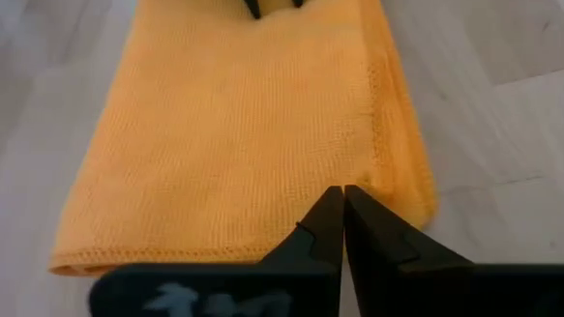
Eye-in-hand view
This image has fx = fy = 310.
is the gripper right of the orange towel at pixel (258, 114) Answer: yes
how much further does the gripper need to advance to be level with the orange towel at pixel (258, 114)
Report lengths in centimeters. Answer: about 5.1 centimeters
